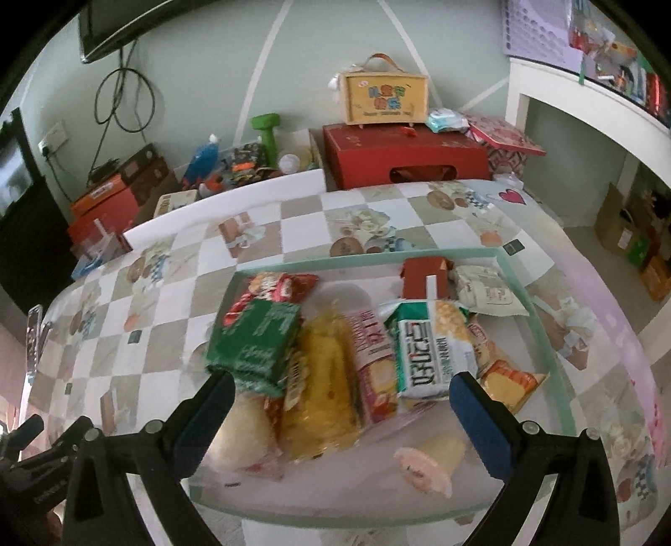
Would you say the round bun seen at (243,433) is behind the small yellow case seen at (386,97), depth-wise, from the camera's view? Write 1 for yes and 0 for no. 0
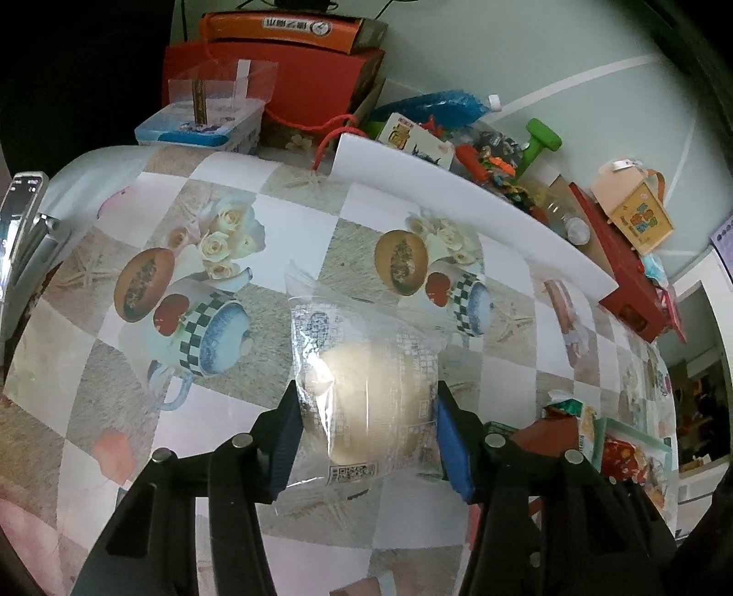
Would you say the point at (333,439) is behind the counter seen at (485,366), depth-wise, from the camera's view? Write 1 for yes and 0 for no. 0
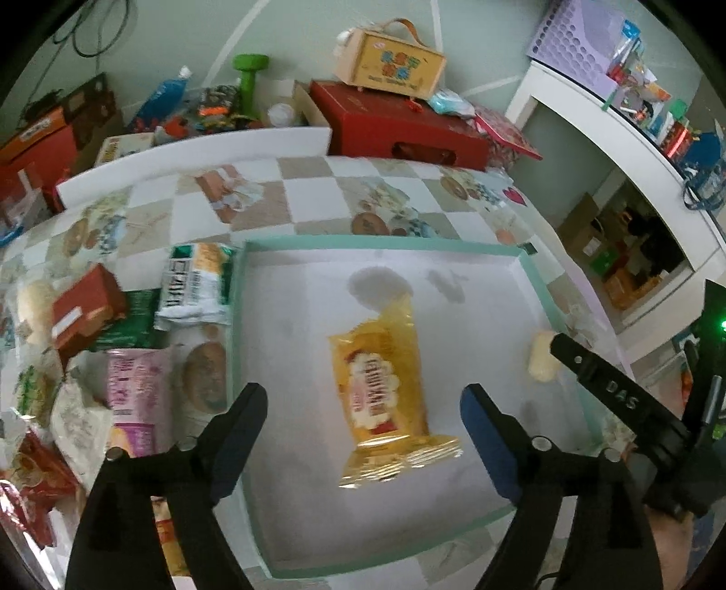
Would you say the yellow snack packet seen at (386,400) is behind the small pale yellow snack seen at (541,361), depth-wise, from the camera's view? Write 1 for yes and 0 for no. 0
